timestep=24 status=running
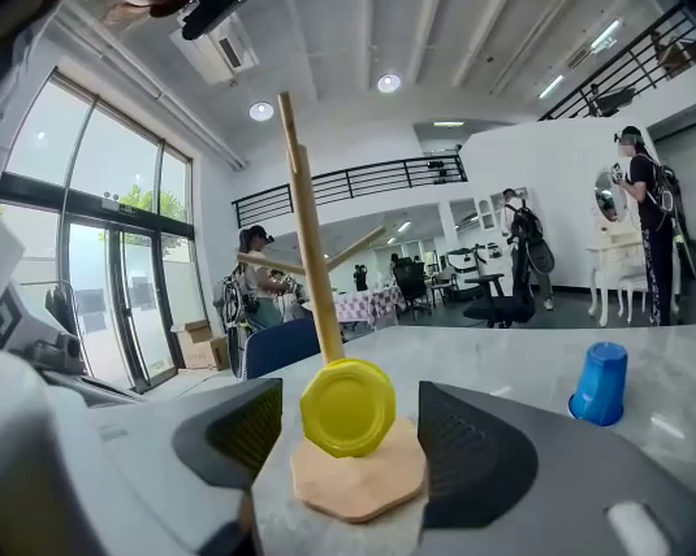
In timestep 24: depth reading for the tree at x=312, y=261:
0.17m.
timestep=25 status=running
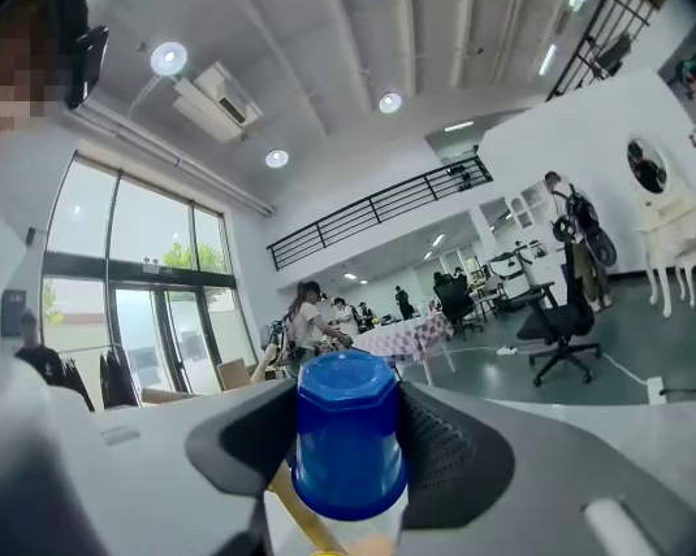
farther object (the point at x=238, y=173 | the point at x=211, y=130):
The point at x=238, y=173.
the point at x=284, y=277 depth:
5.13m.
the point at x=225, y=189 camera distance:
4.06m.
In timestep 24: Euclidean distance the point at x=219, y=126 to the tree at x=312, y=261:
6.33m.
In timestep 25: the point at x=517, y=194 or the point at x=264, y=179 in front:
The point at x=517, y=194.
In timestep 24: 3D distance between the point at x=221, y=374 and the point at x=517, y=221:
3.70m.
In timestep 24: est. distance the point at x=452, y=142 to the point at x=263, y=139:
6.10m.
